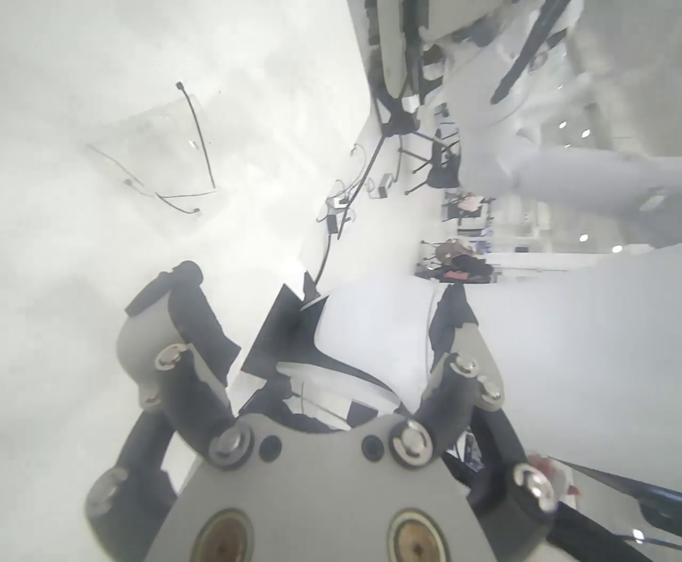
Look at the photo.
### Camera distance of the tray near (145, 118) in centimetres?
Roughly 22.3 centimeters

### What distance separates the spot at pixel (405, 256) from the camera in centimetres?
Roughly 335.0 centimeters

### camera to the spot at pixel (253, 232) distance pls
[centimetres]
Roughly 33.7 centimeters

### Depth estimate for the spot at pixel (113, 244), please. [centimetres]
Roughly 21.1 centimeters

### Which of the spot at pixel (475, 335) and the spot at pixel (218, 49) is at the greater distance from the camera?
The spot at pixel (218, 49)

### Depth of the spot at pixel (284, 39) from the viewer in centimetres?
Roughly 35.8 centimeters

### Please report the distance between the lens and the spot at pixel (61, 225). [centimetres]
Roughly 18.4 centimeters

